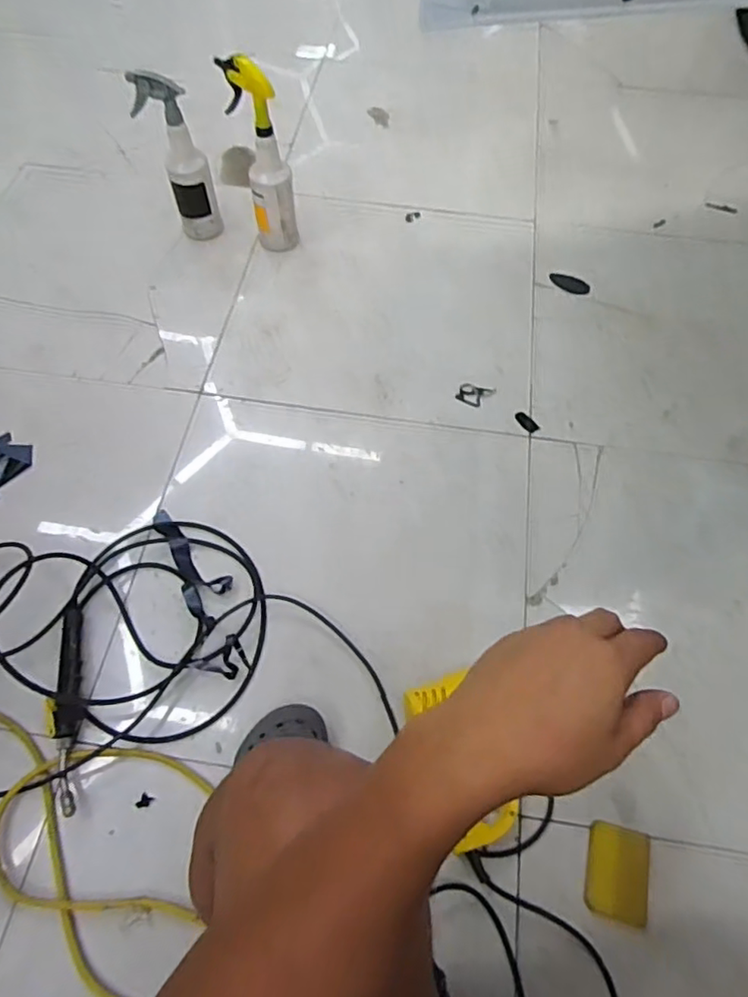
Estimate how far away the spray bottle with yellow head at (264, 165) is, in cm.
119.4
